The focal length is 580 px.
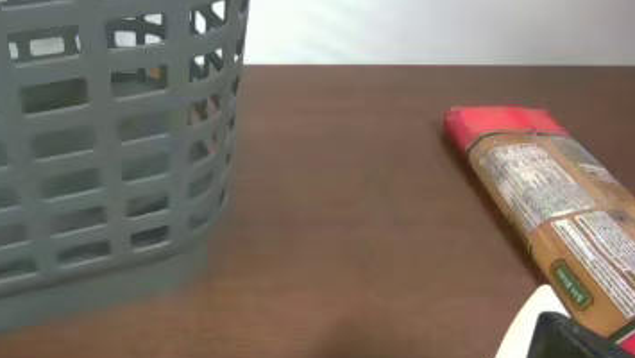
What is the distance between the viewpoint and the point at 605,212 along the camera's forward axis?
0.377m

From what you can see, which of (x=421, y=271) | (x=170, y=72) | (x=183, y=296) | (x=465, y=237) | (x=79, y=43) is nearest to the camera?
(x=79, y=43)

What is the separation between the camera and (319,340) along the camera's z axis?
316 mm

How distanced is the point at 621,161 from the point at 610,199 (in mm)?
119

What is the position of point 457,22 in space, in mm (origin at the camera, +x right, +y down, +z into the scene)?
(142, -163, 617)

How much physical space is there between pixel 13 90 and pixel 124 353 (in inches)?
5.94

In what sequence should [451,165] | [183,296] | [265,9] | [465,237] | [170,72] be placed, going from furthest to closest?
[265,9] → [451,165] → [465,237] → [183,296] → [170,72]

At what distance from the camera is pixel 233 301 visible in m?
0.332

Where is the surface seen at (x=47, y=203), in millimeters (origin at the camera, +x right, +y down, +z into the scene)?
(-125, 12, 256)

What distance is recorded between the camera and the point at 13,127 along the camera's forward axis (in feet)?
0.732

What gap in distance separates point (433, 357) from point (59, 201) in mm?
203

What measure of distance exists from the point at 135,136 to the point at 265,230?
0.143m

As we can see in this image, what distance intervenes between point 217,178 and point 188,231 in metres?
0.034

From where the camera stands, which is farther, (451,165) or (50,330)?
(451,165)

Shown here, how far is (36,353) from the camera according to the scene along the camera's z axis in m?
0.289

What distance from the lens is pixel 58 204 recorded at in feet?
0.848

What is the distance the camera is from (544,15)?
625 millimetres

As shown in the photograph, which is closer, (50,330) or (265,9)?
(50,330)

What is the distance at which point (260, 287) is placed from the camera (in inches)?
13.54

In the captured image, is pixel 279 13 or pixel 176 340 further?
pixel 279 13

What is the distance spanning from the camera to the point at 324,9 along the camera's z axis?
0.592 m

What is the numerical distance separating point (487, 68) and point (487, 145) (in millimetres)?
216

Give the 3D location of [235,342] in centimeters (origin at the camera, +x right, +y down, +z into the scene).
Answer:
(-4.4, 8.5, 30.9)
